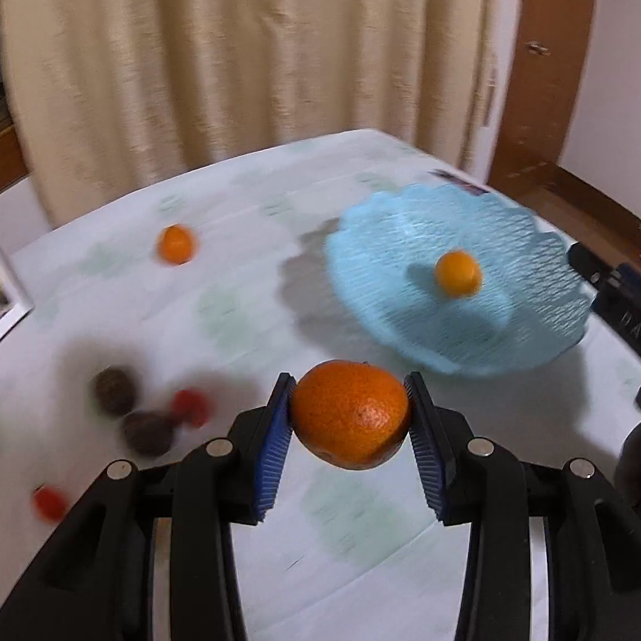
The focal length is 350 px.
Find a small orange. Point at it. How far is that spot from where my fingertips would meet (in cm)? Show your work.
Where the fingertips would meet: at (349, 383), depth ≈ 13.1 cm
Small orange: at (458, 273), depth ≈ 27.6 cm
Ahead = object depth - fingertip depth = 27.6 - 13.1 = 14.5 cm
Right of the fingertips ≈ 9.0 cm
Down from the fingertips ≈ -5.1 cm
Distance = √(ahead² + right² + down²) = √(14.5² + 9.0² + (-5.1)²) = 17.8 cm
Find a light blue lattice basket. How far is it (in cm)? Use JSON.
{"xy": [493, 332], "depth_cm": 26.6}
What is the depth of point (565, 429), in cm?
20.5
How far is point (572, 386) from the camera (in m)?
0.230
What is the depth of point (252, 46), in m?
0.527
